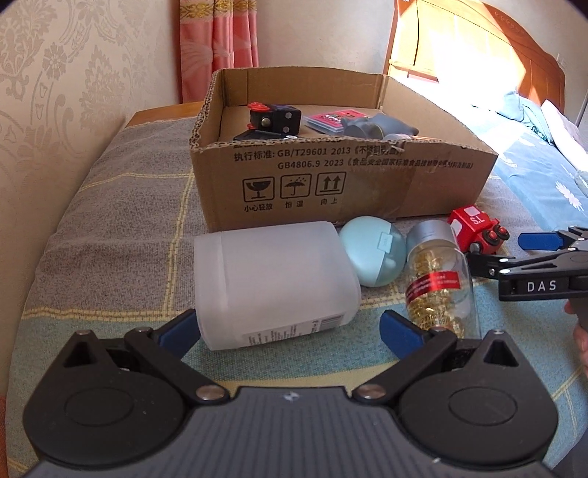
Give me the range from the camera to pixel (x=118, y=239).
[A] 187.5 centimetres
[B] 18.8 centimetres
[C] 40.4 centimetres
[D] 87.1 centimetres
B
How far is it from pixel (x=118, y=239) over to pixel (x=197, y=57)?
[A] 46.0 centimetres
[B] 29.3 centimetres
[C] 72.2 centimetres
C
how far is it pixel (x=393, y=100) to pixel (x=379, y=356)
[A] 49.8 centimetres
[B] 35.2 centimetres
B
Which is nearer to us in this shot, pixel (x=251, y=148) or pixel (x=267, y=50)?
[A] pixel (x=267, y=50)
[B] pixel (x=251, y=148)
B
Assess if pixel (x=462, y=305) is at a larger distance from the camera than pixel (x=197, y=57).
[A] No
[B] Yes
A
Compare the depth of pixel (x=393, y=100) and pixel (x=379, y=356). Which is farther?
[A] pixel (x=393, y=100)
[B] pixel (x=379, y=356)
A
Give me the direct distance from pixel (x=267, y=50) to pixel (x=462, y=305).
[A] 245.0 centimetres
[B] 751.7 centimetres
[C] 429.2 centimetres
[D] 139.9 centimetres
D
